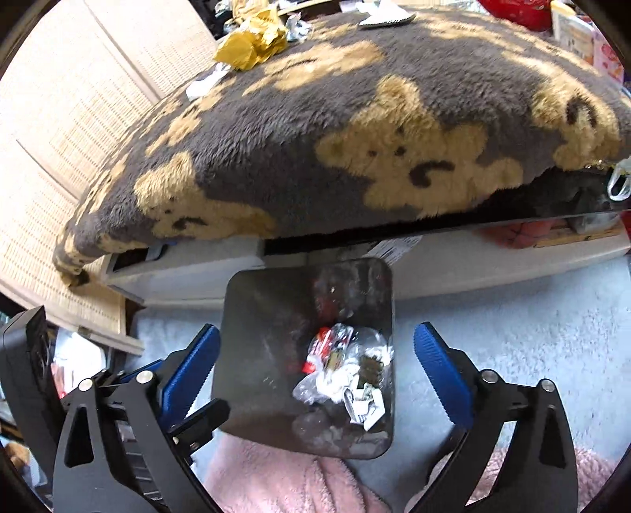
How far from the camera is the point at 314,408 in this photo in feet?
0.620

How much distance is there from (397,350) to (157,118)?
59.4 centimetres

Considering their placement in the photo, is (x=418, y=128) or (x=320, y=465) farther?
(x=320, y=465)

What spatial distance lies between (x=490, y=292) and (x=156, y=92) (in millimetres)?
1148

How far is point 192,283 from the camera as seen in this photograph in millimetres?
420

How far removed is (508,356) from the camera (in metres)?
0.307

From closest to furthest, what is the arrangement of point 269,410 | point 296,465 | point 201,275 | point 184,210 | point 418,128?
point 418,128 → point 184,210 → point 269,410 → point 296,465 → point 201,275

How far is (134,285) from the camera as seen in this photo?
488mm

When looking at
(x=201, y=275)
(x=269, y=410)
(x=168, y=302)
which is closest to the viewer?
(x=269, y=410)

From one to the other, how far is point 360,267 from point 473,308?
0.956 ft

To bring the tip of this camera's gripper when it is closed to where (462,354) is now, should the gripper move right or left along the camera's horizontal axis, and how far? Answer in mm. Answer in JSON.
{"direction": "right", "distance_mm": 56}

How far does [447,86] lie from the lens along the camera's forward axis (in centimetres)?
8.6

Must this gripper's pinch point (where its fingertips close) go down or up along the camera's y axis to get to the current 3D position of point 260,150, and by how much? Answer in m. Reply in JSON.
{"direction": "up", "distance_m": 0.099}

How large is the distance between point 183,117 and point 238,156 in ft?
0.502

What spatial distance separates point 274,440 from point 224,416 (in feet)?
0.294

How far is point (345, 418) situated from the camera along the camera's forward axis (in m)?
0.176

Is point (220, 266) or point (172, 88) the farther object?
point (172, 88)

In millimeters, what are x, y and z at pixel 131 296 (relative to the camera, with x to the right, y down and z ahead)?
(-579, 118, 599)

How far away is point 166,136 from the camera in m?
0.194

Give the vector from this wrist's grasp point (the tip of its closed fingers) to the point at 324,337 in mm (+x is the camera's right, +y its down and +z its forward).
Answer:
(8, 37, 89)

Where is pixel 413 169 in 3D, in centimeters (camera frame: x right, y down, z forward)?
(6.2, -5.6, 13.5)

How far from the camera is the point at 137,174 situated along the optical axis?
179 millimetres

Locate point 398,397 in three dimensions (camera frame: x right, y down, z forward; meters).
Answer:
(0.147, 0.241, 0.356)

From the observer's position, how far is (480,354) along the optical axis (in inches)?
13.04

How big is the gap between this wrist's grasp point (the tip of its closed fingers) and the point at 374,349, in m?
0.094

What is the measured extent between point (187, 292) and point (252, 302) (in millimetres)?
318

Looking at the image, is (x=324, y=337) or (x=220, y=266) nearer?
(x=324, y=337)
